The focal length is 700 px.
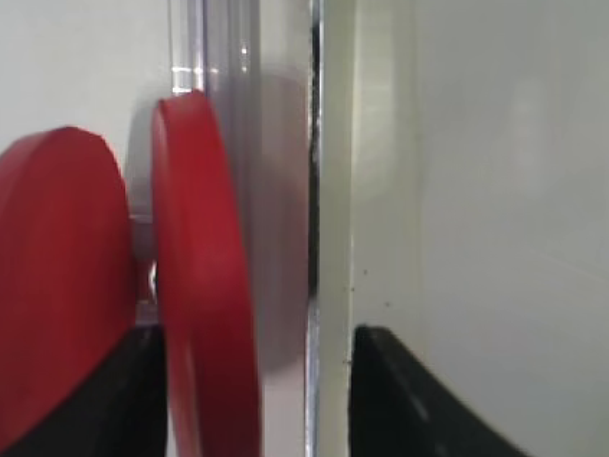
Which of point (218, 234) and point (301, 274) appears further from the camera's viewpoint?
point (301, 274)

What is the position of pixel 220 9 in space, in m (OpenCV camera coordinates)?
(-0.020, -0.054, 0.169)

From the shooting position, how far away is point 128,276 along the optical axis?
0.570ft

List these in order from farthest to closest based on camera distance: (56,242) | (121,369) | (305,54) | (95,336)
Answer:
(305,54) → (95,336) → (56,242) → (121,369)

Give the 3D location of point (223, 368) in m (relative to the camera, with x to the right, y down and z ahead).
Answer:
(-0.012, 0.021, 0.106)

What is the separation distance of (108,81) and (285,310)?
0.07 meters

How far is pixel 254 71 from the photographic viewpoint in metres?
0.17

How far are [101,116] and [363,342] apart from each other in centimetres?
10.1

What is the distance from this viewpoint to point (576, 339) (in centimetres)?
18.6

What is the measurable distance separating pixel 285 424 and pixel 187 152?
105mm

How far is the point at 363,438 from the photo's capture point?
10.9 centimetres

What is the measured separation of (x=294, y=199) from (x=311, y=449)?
0.07 metres

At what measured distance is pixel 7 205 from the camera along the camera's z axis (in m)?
0.11

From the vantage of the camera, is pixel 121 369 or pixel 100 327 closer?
pixel 121 369

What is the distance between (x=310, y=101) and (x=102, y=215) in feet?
0.19

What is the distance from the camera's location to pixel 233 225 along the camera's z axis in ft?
0.35

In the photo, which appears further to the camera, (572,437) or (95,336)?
(572,437)

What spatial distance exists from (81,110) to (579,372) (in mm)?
144

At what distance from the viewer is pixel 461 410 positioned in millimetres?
92

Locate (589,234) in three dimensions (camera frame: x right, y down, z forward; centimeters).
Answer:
(6.9, 0.1, 17.9)

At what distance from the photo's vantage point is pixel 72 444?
0.262ft

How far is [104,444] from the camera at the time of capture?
8.1 centimetres

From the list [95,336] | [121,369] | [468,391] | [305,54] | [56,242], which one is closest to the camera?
[121,369]
